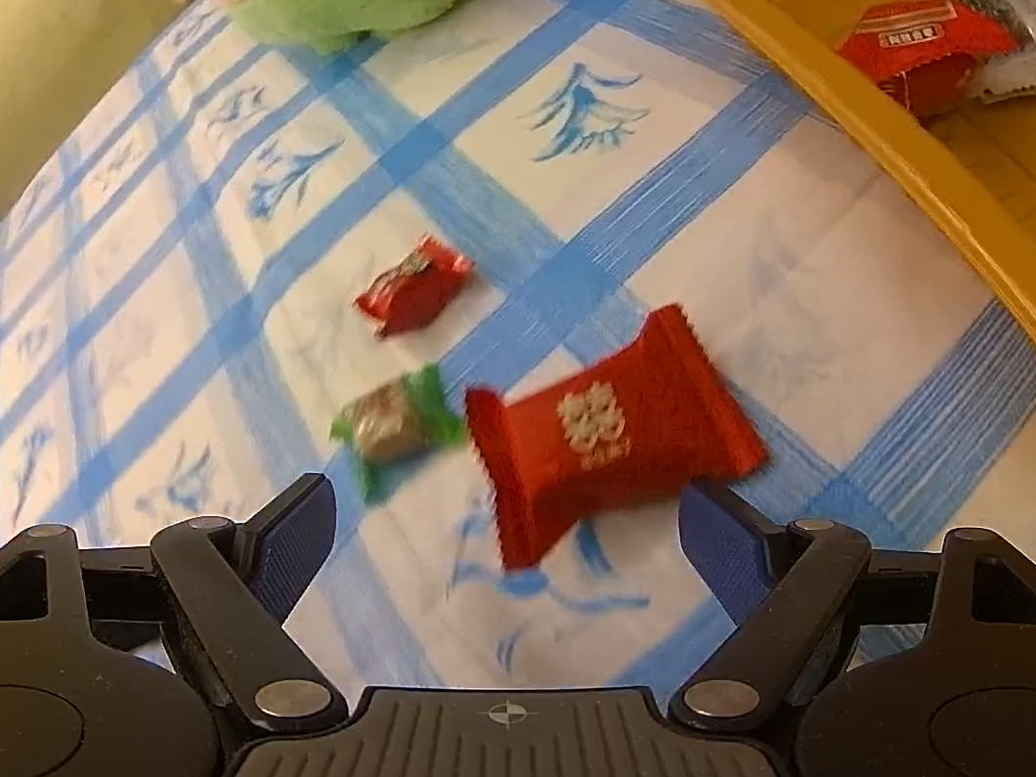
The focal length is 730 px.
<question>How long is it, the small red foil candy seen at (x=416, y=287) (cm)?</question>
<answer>I make the small red foil candy seen at (x=416, y=287) about 3.8 centimetres.</answer>
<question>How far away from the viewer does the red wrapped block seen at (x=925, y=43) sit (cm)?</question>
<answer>I'd estimate 16.0 centimetres.</answer>
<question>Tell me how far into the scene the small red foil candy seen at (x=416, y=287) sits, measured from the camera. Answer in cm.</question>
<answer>Estimated at 24.3 centimetres.</answer>
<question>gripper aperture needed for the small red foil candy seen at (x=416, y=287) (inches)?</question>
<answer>0.9 inches, roughly.</answer>
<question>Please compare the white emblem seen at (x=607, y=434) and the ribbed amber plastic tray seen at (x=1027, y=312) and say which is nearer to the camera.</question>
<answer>The ribbed amber plastic tray.</answer>
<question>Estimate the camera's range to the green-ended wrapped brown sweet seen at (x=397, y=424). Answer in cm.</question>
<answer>Close to 21.5 centimetres.</answer>
